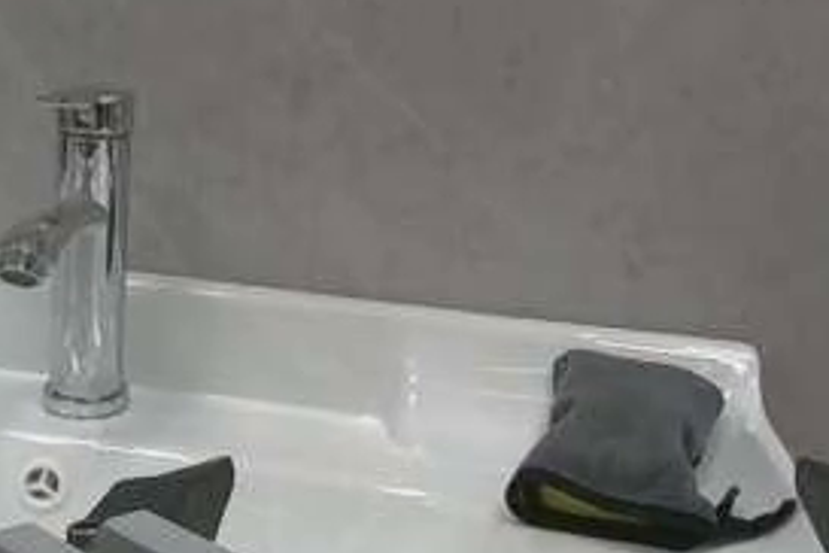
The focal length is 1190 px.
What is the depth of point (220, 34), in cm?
73.9
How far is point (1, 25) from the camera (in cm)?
74.2
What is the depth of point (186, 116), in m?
0.747
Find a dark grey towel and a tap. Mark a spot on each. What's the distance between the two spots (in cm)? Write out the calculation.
Dark grey towel: pixel (611, 466), depth ≈ 59.7 cm
Tap: pixel (92, 199), depth ≈ 66.3 cm
Difference across the image ≈ 31.2 cm
Depth difference = 66.3 - 59.7 = 6.6 cm
Total distance = √(difference across the image² + depth difference²) = √(31.2² + 6.6²) = 31.9 cm
